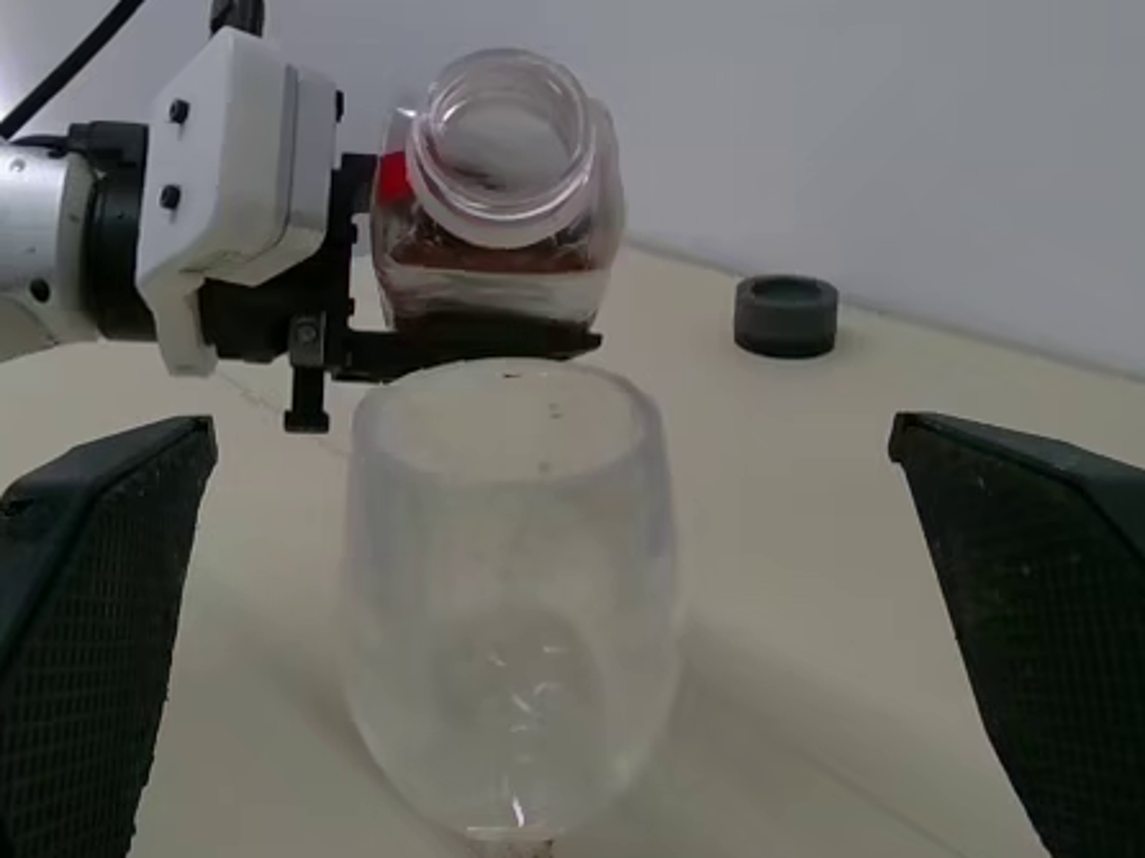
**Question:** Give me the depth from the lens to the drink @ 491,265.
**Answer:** It's 0.223 m away.

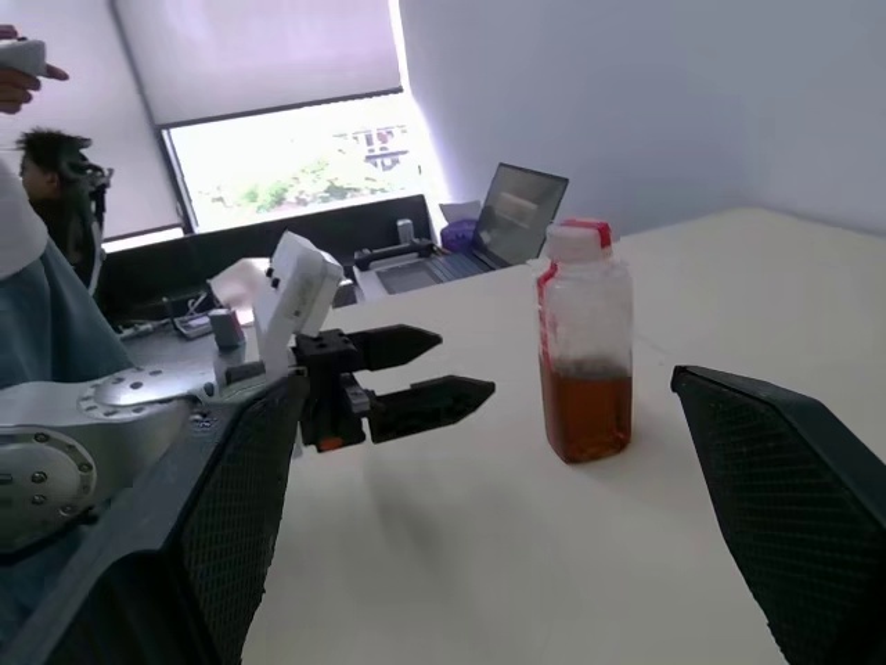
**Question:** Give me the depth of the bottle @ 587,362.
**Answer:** It's 0.347 m away.

